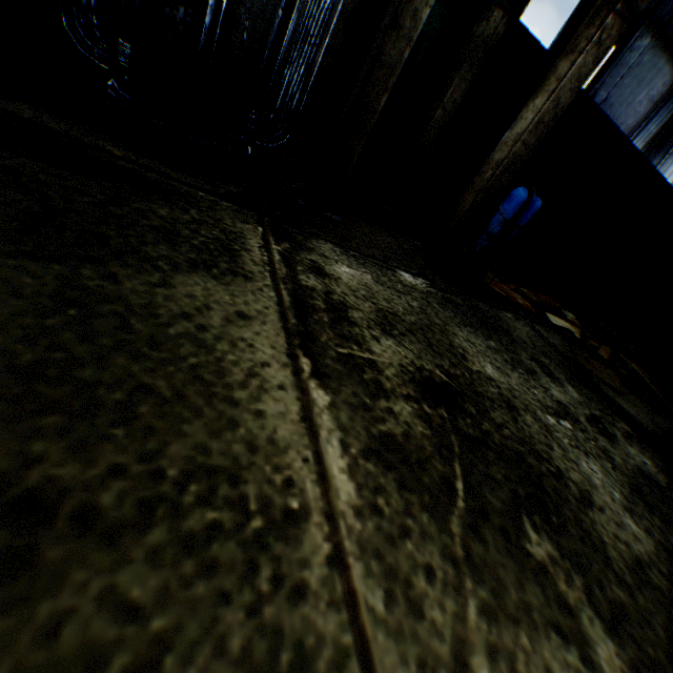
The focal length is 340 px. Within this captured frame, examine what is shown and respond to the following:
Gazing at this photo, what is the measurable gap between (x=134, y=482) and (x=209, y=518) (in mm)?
245

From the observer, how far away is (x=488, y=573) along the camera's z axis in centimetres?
134

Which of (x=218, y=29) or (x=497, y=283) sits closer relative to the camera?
(x=218, y=29)

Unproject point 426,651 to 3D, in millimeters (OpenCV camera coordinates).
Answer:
(273, 956, 1021)

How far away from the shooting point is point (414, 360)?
241cm

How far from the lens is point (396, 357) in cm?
232

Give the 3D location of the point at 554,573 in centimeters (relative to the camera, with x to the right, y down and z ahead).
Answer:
(98, 107, 151)

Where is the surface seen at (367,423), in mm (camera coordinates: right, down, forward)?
(153, 429, 1665)

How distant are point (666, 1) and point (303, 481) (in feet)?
86.8

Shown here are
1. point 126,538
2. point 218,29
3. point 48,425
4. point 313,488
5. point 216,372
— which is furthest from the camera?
point 218,29

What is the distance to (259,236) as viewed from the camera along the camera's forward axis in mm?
2725

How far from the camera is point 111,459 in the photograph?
100cm

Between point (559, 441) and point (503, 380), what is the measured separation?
608 millimetres

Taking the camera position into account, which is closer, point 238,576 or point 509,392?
point 238,576

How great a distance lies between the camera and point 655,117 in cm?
1938

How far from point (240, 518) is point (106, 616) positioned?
37 cm

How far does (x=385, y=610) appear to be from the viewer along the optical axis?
3.45 feet

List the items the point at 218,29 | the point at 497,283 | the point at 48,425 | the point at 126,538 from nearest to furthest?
the point at 126,538 → the point at 48,425 → the point at 218,29 → the point at 497,283

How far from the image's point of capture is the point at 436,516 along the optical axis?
143cm

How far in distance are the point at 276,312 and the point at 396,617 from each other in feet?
4.93

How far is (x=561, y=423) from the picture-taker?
283cm

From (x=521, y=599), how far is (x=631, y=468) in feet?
7.59

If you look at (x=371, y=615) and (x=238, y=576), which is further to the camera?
(x=371, y=615)
